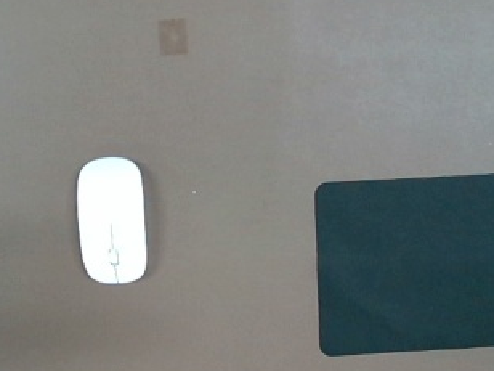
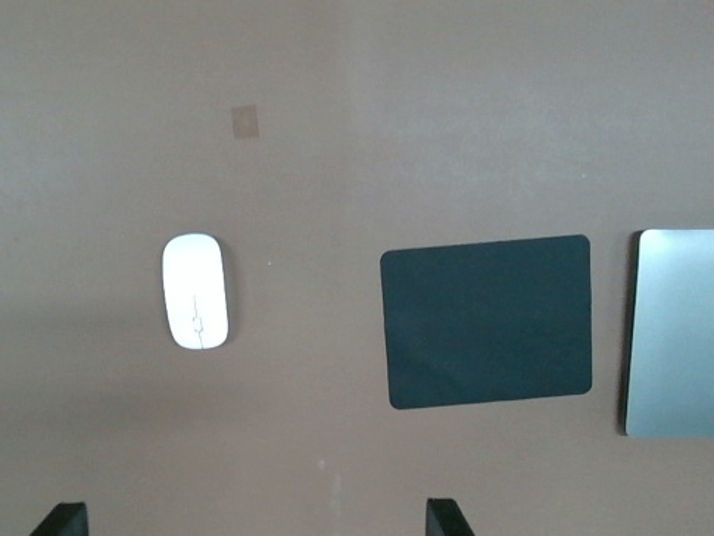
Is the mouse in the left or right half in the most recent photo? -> left
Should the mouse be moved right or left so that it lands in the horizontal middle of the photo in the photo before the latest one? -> right
